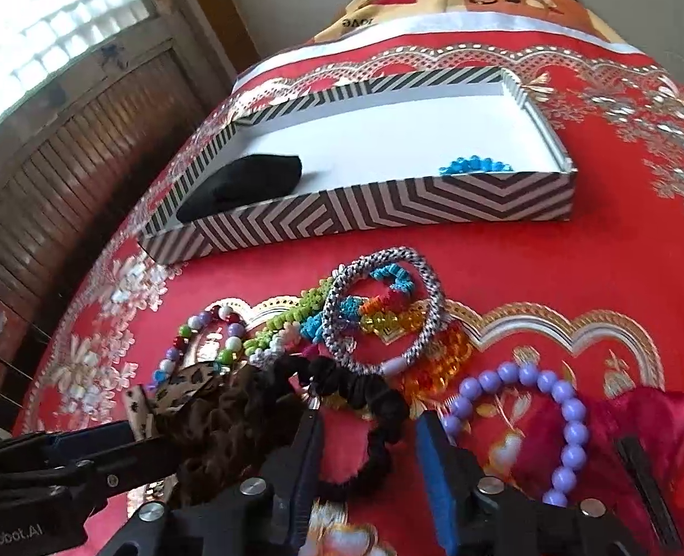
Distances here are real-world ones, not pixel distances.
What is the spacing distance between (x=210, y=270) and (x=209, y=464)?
158mm

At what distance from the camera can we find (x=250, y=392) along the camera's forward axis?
0.481 feet

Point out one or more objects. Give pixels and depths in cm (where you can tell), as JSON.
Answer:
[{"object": "purple bead bracelet", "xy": [533, 412]}, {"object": "black scrunchie", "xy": [360, 412]}, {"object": "striped box", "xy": [371, 206], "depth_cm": 20.1}, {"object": "crimson hair clip", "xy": [645, 440], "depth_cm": 8.1}, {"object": "silver rope bangle", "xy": [382, 312]}, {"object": "blue bead bracelet", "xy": [474, 165]}]

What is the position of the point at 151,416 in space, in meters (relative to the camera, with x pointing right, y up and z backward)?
(-0.100, -0.067, -0.148)

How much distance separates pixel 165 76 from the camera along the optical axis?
60.5cm

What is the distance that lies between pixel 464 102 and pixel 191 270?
12.27 inches

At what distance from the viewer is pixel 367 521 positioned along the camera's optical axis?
0.371 ft

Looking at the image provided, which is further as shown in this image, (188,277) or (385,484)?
(188,277)

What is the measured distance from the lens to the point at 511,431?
0.119 meters

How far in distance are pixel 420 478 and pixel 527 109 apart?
0.909 feet

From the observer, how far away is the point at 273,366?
0.468 feet

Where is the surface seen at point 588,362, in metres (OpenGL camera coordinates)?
(0.112, -0.034, -0.124)

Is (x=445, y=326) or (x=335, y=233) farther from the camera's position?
(x=335, y=233)

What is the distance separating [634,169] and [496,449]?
248mm

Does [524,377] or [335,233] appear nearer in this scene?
[524,377]

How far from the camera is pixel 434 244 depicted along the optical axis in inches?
7.78

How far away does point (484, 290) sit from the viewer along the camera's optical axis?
16.7cm

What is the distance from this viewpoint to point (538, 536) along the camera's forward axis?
0.169 ft
